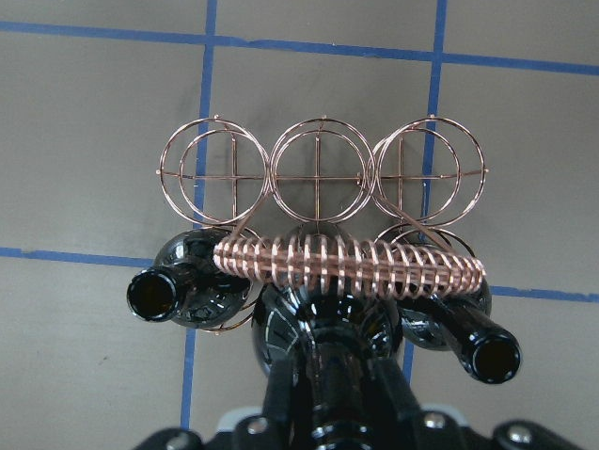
Which is further off, the wine basket at x=355, y=265 or the spot at pixel x=189, y=273? Answer: The spot at pixel x=189, y=273
i need the depth for the spot at pixel x=48, y=271 Answer: 0.477 meters
whats closer to the camera the spot at pixel x=415, y=43 or the spot at pixel x=311, y=415 Answer: The spot at pixel x=311, y=415
I'd like to know the distance between the spot at pixel x=470, y=410 and the wine basket at x=355, y=265. Answer: 0.413 meters
How far does the camera sit from the spot at pixel x=231, y=181? Answer: 0.464 meters
Taking 0.32 meters as the threshold, is the spot at pixel x=470, y=410 beyond it from the camera? Answer yes or no. Answer: Yes
What's the camera's distance to the spot at pixel x=368, y=184? Answer: 0.437 meters
I'm wondering how far the spot at pixel x=189, y=273 is from the spot at pixel x=48, y=271. Answer: 0.320 meters
